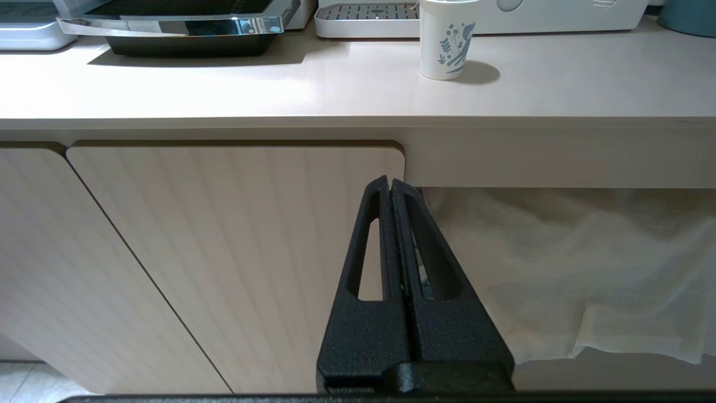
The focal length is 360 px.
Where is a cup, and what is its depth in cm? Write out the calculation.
Pixel: (448, 17)
Opposite edges: (420, 40), (471, 40)
Size in pixels = 471 - 420 = 51 px
Real size ≈ 5.8 cm
Depth = focal length · real size / size in pixels = 360 · 5.8 / 51 = 40.9 cm
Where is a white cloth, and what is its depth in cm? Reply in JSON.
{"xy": [588, 261], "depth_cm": 69.5}
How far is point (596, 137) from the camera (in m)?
0.402
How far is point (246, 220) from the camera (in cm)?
50.0
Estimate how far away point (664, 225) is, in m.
0.665
